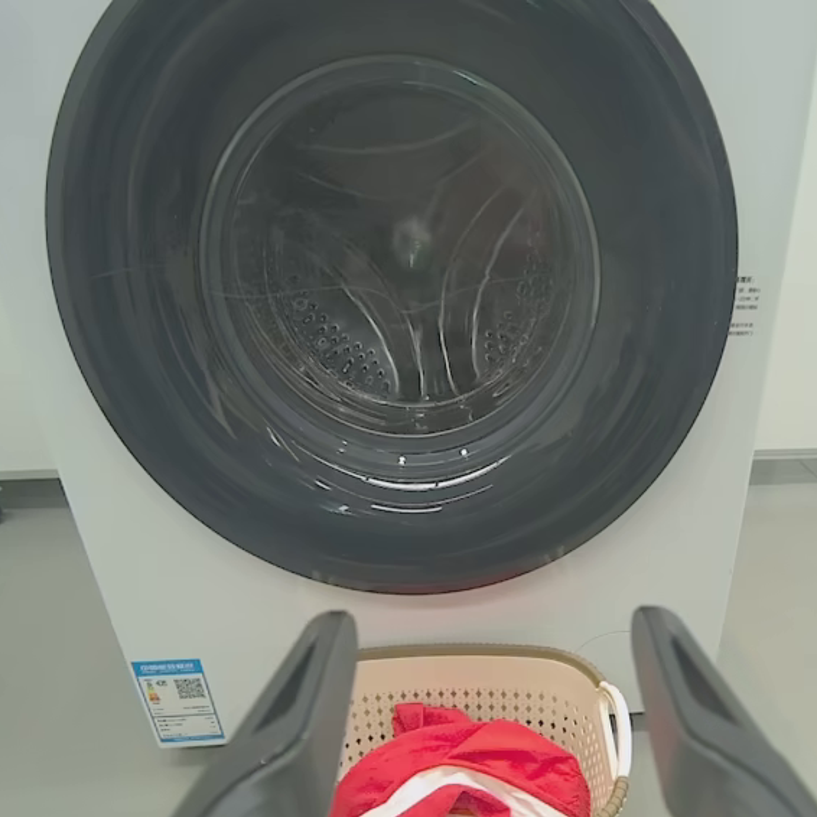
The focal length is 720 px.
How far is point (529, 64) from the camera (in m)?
0.418
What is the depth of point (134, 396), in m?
0.507
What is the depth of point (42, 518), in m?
1.189
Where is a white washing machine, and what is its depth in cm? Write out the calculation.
Pixel: (387, 225)
Opposite edges: (36, 372), (762, 372)
Size in the image = 762 - 36 = 726 px
Real size ≈ 54.1 cm
Depth = focal length × real size / size in the image = 720 × 54.1 / 726 = 53.7 cm
